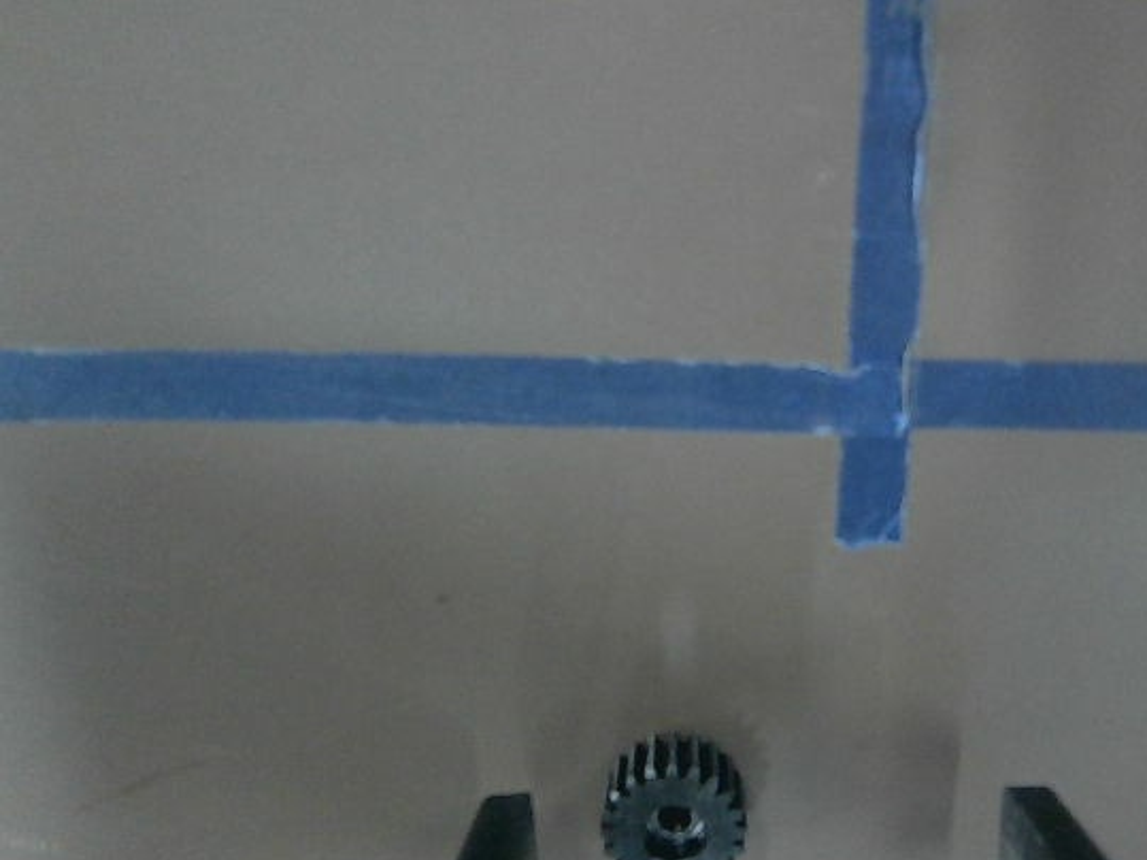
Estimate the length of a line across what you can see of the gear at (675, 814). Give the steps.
Real span ≈ 2.0 cm
Edge pixels: (605, 814), (743, 814)
Span in the image = 743 - 605 = 138 px
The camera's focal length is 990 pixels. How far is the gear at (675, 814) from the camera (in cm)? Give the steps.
Depth = focal length × real span / span in the image = 990 × 2.0 / 138 = 14.3 cm
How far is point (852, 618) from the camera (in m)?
0.149
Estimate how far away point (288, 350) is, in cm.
13.8
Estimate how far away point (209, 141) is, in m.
0.132
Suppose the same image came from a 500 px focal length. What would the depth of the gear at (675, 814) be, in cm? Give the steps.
Depth = focal length × real span / span in the image = 500 × 2.0 / 138 = 7.2 cm
